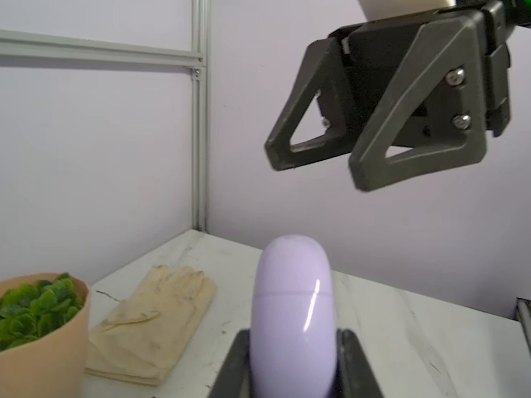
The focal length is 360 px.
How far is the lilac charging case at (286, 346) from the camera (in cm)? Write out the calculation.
Physical size ≈ 1.9 cm
Opposite edges: (250, 346), (336, 346)
Apparent size = 336 − 250 = 86 px
Depth = focal length × physical size ÷ apparent size = 360 × 1.9 ÷ 86 = 8.0 cm
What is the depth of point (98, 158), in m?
0.649
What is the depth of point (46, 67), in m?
0.549
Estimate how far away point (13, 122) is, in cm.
51.6
